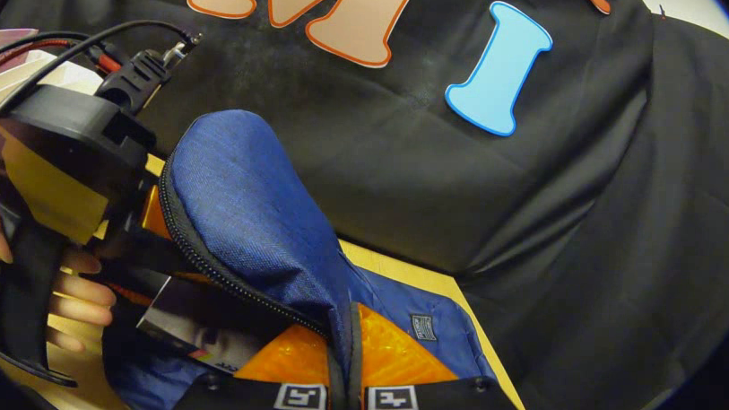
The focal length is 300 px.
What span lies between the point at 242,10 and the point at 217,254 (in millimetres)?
459

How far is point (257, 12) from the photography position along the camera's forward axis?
33.7cm

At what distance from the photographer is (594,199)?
62.9 cm

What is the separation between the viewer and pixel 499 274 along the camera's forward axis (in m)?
0.694

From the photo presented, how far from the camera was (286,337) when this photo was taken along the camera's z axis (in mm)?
102

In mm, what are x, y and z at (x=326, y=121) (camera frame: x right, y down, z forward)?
(-62, -157, 455)

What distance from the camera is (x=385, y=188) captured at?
0.526m

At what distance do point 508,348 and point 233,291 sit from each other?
3.279 feet

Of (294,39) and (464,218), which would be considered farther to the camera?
(464,218)

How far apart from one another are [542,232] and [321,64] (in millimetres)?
676

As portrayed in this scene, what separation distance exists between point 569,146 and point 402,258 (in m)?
0.495

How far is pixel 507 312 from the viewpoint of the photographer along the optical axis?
80.0 cm

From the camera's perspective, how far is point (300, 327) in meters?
0.110

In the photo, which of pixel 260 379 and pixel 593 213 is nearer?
pixel 260 379

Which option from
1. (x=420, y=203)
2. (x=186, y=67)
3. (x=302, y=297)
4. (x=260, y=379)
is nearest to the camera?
(x=260, y=379)

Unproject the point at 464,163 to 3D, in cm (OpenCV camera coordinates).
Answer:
(19.4, -8.7, 52.1)

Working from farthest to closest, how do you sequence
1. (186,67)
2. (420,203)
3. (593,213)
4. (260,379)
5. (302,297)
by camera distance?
1. (593,213)
2. (420,203)
3. (186,67)
4. (302,297)
5. (260,379)

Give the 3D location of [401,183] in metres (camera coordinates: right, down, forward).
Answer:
(0.068, -0.045, 0.525)

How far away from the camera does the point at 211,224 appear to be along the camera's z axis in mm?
96

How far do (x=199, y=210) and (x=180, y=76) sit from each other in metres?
0.459

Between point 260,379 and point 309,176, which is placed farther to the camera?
point 309,176

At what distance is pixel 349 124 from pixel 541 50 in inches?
17.50

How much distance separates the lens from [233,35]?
35.5cm
